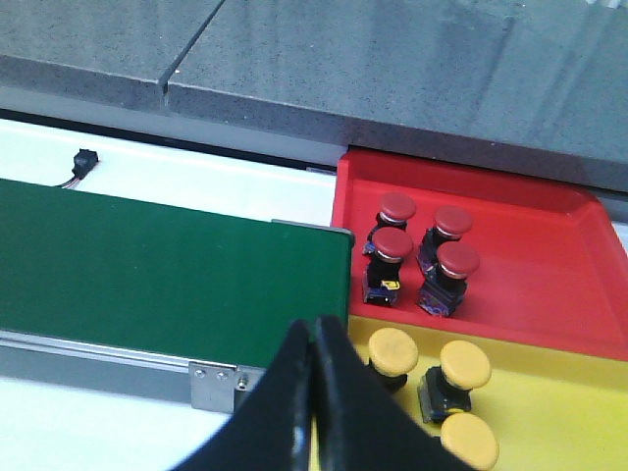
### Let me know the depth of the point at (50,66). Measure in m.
The depth is 0.546 meters.

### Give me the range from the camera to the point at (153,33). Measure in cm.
Its depth is about 62.9 centimeters.

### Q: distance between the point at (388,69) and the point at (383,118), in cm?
approx 12.9 centimeters

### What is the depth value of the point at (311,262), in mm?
422 millimeters, roughly.

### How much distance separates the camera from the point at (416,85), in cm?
Close to 62.4 centimeters.

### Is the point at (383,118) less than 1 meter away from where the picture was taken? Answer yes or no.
Yes

